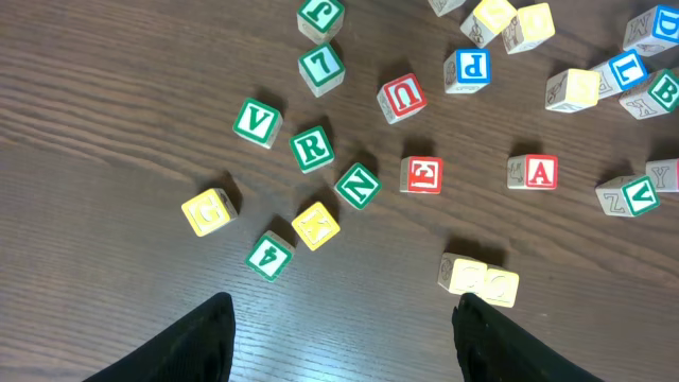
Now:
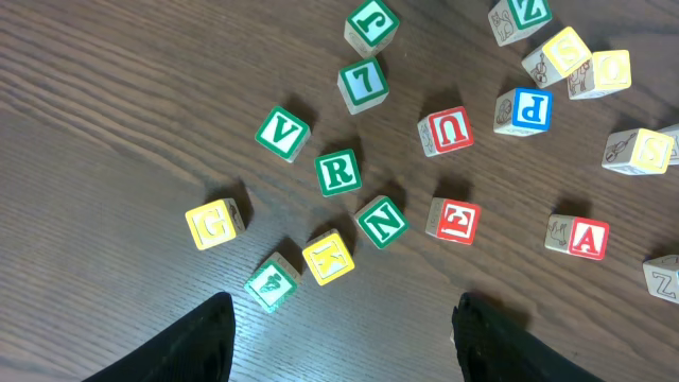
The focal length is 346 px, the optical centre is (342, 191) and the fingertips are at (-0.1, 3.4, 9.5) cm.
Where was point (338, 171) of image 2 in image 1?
[311, 147]
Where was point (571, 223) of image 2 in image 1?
[524, 161]
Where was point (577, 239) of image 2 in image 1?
[531, 173]
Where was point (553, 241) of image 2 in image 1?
[513, 180]
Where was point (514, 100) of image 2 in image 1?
[456, 61]
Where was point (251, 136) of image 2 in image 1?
[230, 129]
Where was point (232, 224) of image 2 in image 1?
[225, 209]
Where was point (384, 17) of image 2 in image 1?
[330, 5]
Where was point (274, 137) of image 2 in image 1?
[249, 126]
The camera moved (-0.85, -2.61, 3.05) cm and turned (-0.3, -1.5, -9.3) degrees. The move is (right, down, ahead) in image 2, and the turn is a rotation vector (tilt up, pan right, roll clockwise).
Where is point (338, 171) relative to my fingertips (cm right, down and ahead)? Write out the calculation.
Same point in image 1: (311, 147)
Lens distortion: small
Without the rotation = (311, 147) rotated by (0.3, 1.5, 9.3) degrees = (328, 142)
Parallax in y = 142 - 171 = -29 px
Pixels from centre = 142 - 191 = -49 px
Depth = (focal length * move down - pixels from centre * move ahead) / parallax = (346 * (-2.61) - (-49) * 3.05) / (-29) = (-903.06 - (-149.45)) / (-29) = -753.61 / (-29) = 26.0 cm
Right of the camera = (x - centre x) * depth / focal length = (338 - 342) * 26.0 / 346 = -0.3 cm
Down from the camera = (y - centre y) * depth / focal length = (171 - 191) * 26.0 / 346 = -1.5 cm
Offset = (right, down, depth) - fingertips = (-0.3, -1.5, 26.0) - (-0.1, 3.4, 9.5) = (-0.2, -4.9, 16.5) cm
Between the fingers? no
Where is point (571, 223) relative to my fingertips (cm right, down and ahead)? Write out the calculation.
Same point in image 1: (524, 161)
Lens distortion: small
Without the rotation = (524, 161) rotated by (0.3, 1.5, 9.3) degrees = (538, 190)
Parallax in x = 538 - 571 = -33 px
Pixels from centre = 538 - 342 = 196 px
Depth = (focal length * move right - pixels from centre * move ahead) / parallax = (346 * (-0.85) - 196 * 3.05) / (-33) = (-294.1 - 597.8) / (-33) = -891.9 / (-33) = 27.0 cm
Right of the camera ≈ 18.1 cm
Down from the camera ≈ 2.5 cm
Offset = (right, down, depth) - fingertips = (18.1, 2.5, 27.0) - (-0.1, 3.4, 9.5) = (18.2, -0.9, 17.5) cm
Between the fingers? no
